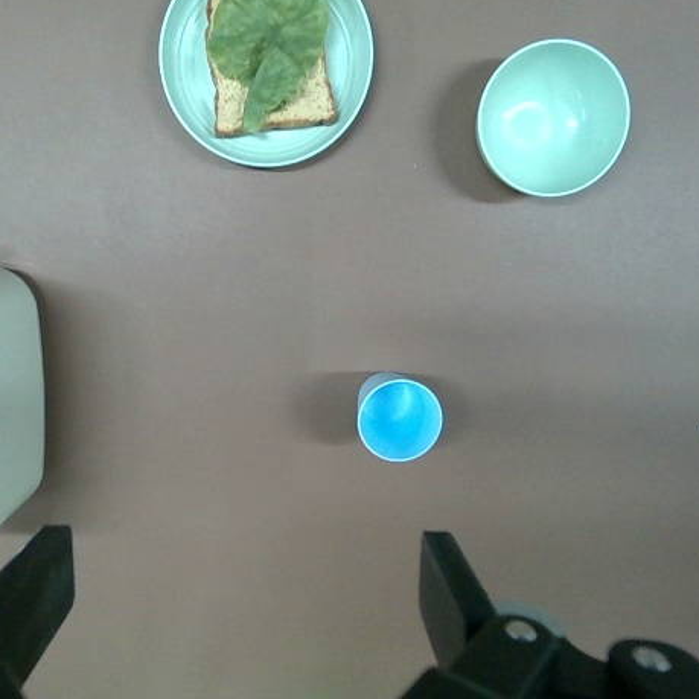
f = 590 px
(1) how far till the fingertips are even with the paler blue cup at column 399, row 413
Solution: ~42.9 centimetres.
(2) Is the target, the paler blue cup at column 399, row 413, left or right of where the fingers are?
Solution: Right.
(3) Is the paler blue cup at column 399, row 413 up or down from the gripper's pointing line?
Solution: Down.
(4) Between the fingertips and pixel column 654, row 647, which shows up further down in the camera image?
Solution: Pixel column 654, row 647.
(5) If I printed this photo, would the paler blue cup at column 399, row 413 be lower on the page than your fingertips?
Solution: No.
